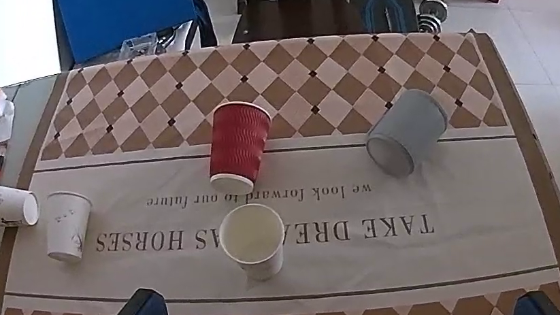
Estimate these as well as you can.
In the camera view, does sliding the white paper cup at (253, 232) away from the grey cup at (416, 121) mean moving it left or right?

left

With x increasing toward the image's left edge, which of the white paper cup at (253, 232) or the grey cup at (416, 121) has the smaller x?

the grey cup

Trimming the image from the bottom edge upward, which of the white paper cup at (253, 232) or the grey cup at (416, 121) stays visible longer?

the grey cup

